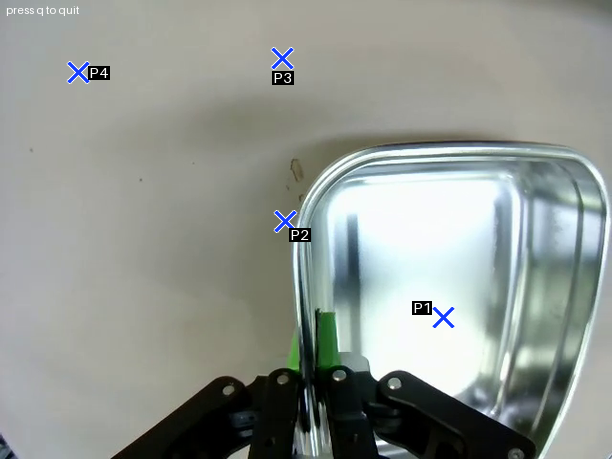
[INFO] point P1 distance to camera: 15.7 cm
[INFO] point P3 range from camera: 13.7 cm
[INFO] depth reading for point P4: 13.3 cm
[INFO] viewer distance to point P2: 15.2 cm
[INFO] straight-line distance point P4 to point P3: 10.3 cm
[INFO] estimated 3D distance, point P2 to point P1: 8.9 cm
